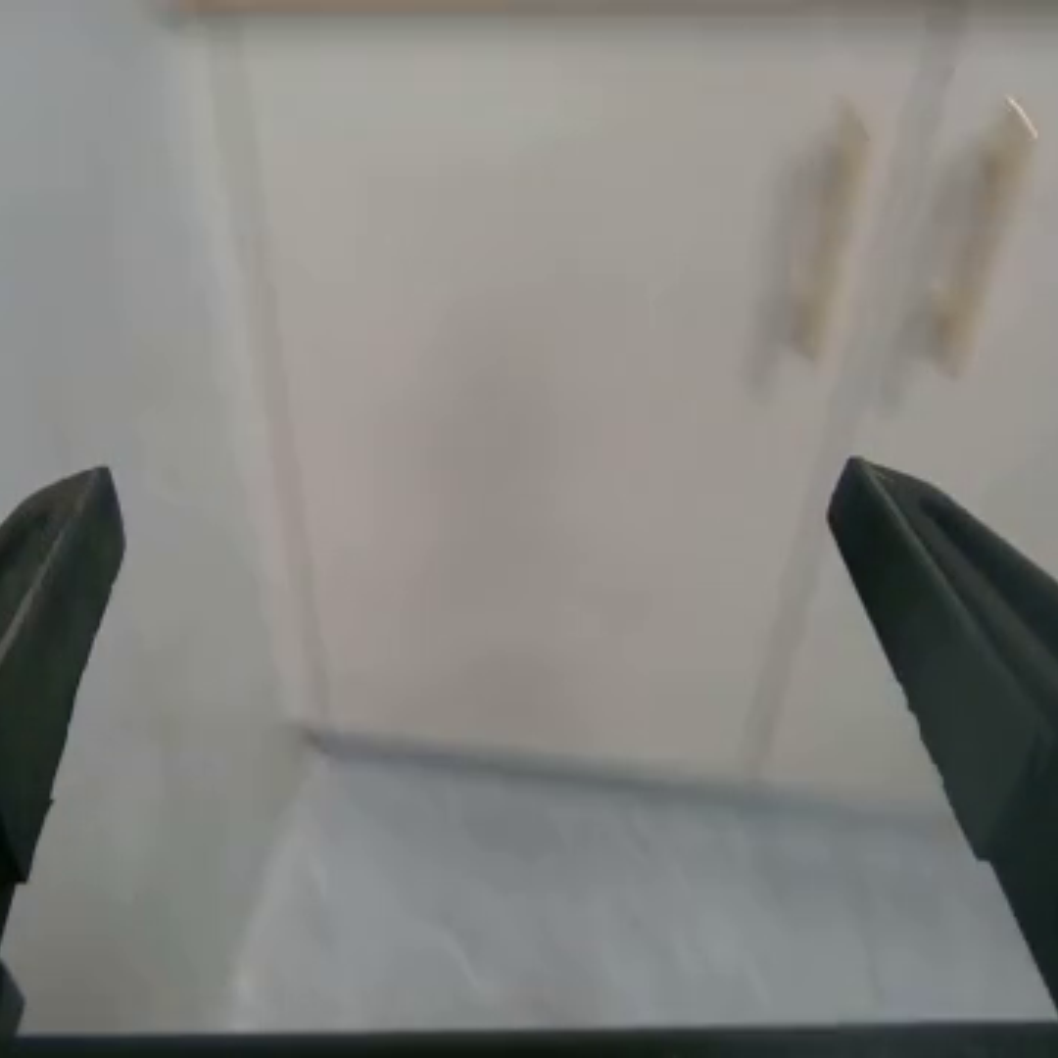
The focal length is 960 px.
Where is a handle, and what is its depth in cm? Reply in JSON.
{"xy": [1012, 142], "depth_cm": 50.3}
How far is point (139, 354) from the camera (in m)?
0.595
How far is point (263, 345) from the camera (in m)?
0.672
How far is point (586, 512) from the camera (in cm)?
70.1
